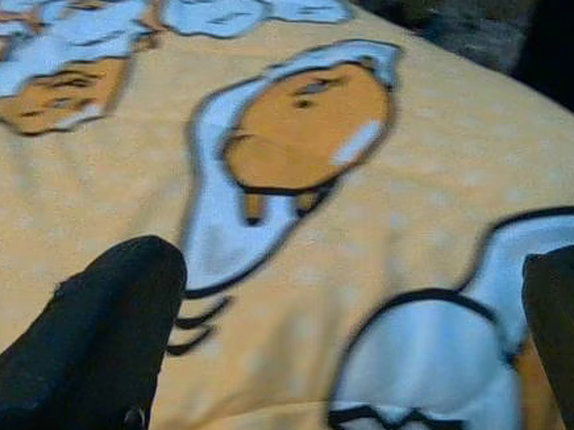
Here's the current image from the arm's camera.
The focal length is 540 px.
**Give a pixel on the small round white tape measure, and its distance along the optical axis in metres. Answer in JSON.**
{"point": null, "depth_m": null}

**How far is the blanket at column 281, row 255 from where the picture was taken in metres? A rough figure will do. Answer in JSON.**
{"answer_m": 0.30}

